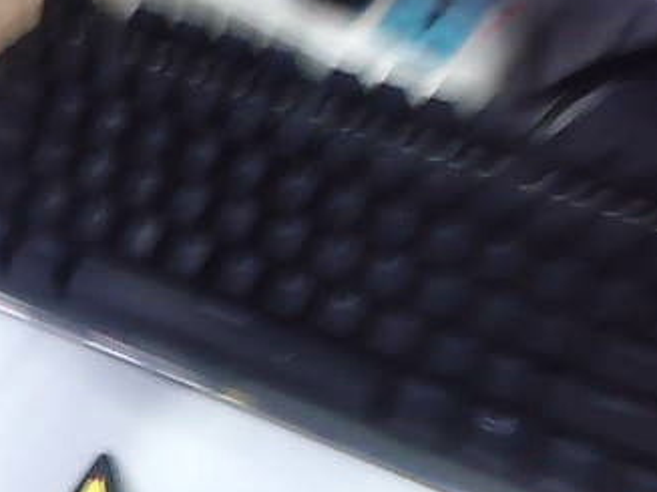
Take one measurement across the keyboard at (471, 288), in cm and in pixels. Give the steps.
Physical size ≈ 12.9 cm
Edges: (397, 468), (536, 135)
Size in pixels = √((536 - 397)² + (468 - 135)²) = 361 px
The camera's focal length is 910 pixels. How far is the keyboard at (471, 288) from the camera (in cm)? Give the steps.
Depth = focal length × physical size / size in pixels = 910 × 12.9 / 361 = 32.5 cm
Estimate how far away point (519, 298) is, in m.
0.308
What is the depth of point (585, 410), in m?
0.292
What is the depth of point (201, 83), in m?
0.357
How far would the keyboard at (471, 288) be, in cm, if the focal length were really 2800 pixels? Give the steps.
Depth = focal length × physical size / size in pixels = 2800 × 12.9 / 361 = 100.1 cm
